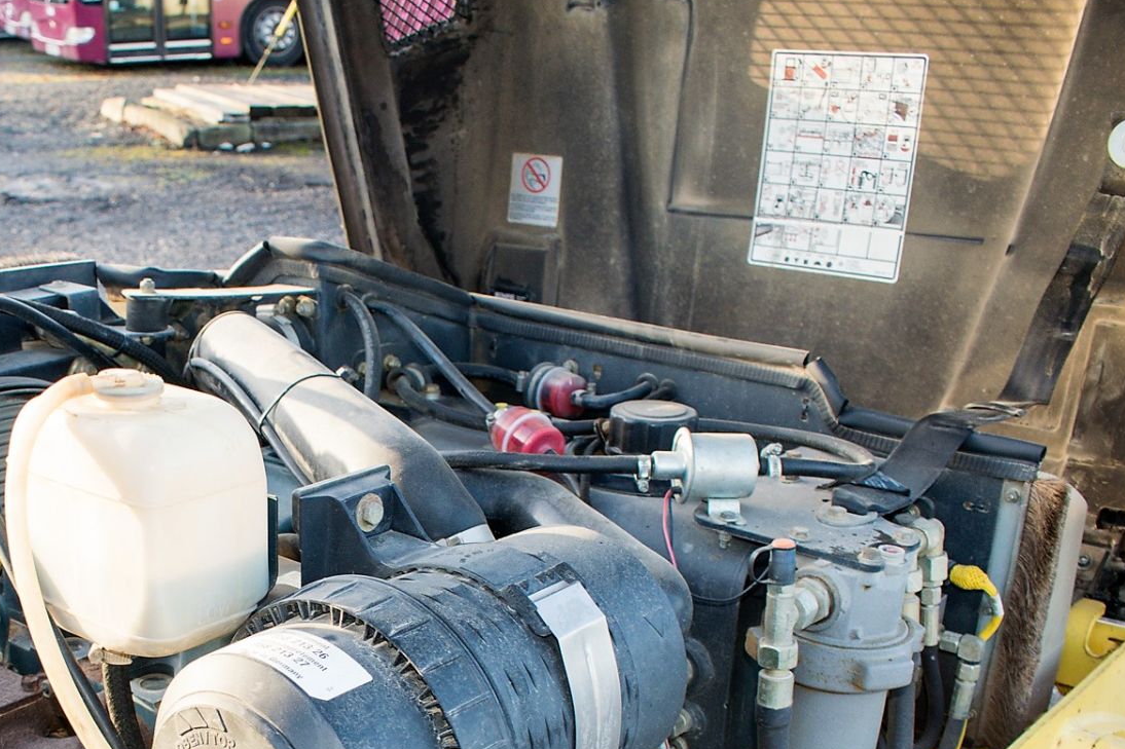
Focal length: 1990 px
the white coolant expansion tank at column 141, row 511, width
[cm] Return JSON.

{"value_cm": 17}

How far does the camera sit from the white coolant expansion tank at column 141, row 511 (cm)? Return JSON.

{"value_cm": 129}

